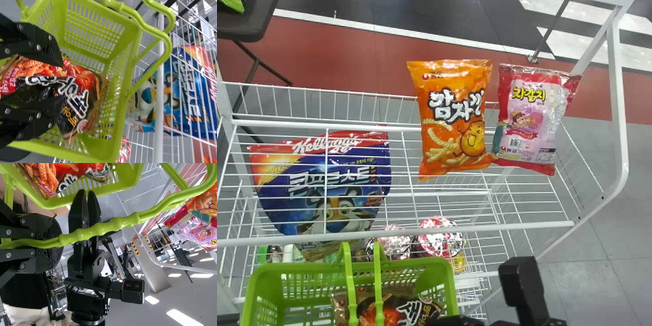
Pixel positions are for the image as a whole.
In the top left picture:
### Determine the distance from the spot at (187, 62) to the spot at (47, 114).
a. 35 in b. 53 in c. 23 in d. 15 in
d

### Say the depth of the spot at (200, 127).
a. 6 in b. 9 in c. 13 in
c

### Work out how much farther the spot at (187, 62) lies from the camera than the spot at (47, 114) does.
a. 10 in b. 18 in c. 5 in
a

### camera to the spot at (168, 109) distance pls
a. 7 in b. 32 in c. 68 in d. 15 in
d

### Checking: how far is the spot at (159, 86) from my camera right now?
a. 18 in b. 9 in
b

